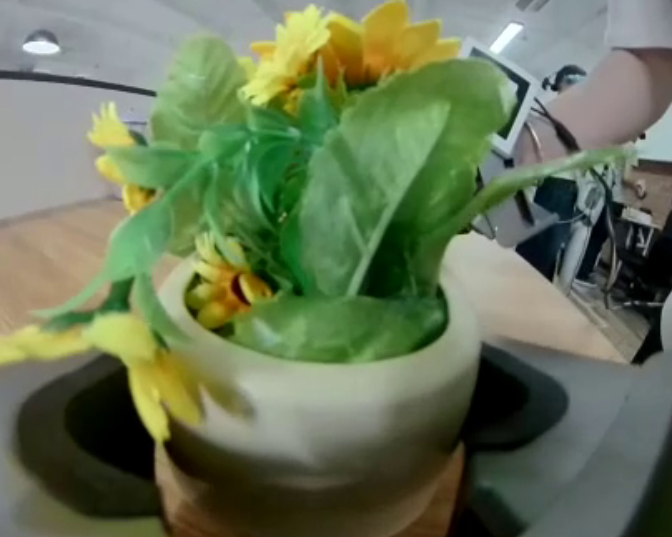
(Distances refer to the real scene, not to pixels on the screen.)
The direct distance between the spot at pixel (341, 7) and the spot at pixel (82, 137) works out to 480 cm.
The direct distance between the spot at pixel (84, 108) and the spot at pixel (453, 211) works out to 61 cm.
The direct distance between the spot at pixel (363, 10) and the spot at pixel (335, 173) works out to 507 cm.
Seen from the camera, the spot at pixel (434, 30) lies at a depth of 8 cm.
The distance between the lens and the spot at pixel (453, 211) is 9 cm.
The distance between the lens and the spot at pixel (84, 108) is 27 cm.
